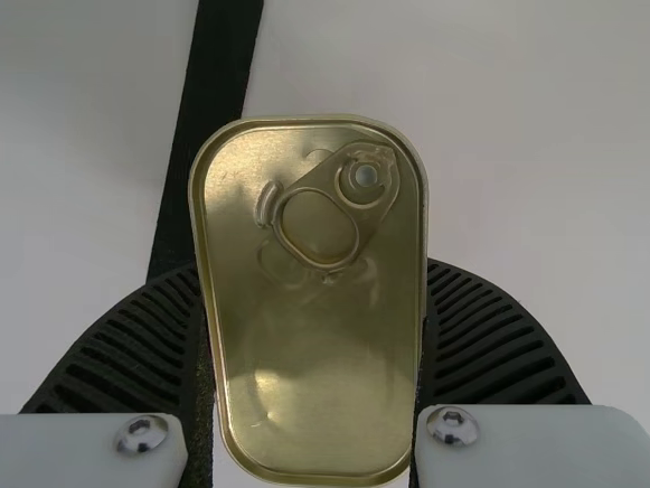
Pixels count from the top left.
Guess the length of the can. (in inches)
around 3 inches
